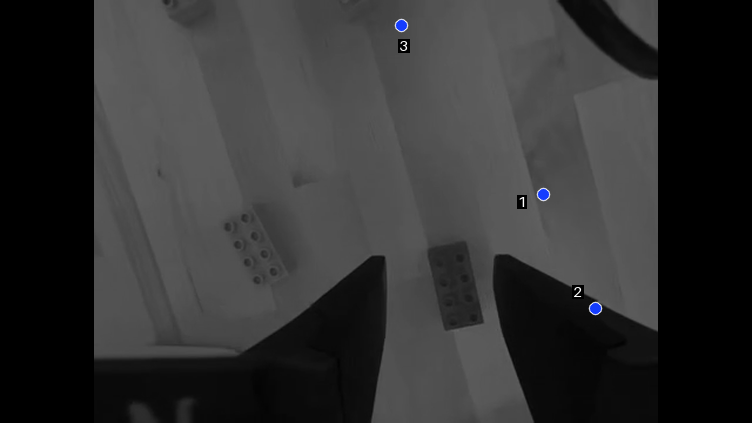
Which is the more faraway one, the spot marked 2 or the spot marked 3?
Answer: the spot marked 3
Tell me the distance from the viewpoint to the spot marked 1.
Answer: about 29.8 cm
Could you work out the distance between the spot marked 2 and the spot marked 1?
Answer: about 24.2 cm
